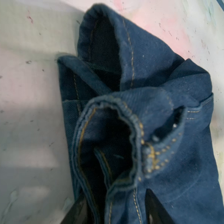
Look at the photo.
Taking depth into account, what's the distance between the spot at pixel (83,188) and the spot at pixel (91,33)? around 110 mm
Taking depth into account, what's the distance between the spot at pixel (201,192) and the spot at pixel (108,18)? around 215 mm
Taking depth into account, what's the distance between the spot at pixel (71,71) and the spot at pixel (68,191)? around 92 mm
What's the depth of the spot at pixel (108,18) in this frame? around 87 mm
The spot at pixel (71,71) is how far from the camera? around 110 mm
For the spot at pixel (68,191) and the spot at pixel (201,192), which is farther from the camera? the spot at pixel (201,192)
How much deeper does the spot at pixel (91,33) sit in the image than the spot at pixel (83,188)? around 28 mm
